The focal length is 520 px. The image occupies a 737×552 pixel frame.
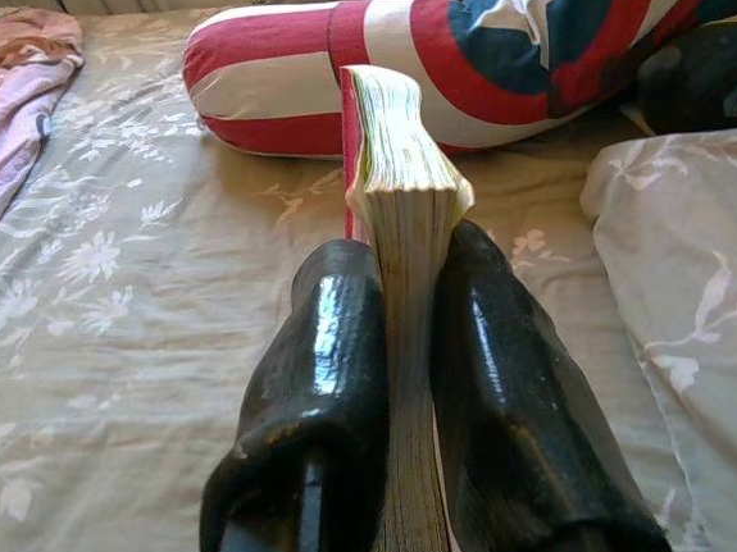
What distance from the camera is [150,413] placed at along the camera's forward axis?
0.477 metres

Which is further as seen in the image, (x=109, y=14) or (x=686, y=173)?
(x=109, y=14)

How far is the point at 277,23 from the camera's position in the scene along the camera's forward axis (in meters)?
0.645

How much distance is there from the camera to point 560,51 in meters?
0.595

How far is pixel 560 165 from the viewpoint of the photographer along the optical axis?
0.659 m

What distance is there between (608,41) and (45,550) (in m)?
0.746

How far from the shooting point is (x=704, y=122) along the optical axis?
554 millimetres

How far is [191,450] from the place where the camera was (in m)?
0.447

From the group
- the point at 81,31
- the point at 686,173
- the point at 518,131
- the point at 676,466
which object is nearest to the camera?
the point at 676,466

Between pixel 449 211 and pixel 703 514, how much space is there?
0.385 meters

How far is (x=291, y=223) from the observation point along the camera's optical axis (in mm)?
655

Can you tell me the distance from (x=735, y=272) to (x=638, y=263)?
0.082 m

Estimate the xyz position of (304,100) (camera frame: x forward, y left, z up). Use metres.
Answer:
(0.638, 0.080, 0.219)

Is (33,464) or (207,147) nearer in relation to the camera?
(33,464)

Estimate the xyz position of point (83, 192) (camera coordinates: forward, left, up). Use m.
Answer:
(0.743, 0.409, 0.120)

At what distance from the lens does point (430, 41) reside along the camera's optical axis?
59.1cm

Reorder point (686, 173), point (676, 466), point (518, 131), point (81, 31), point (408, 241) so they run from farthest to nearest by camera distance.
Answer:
point (81, 31)
point (518, 131)
point (686, 173)
point (676, 466)
point (408, 241)

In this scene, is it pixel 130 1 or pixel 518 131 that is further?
pixel 130 1

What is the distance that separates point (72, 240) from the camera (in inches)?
26.37

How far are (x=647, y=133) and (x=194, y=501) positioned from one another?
2.249 ft

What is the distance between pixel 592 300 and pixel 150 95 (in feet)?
2.762

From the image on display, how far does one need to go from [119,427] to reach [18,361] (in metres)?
0.156

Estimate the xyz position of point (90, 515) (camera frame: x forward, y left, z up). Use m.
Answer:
(0.417, 0.222, -0.191)
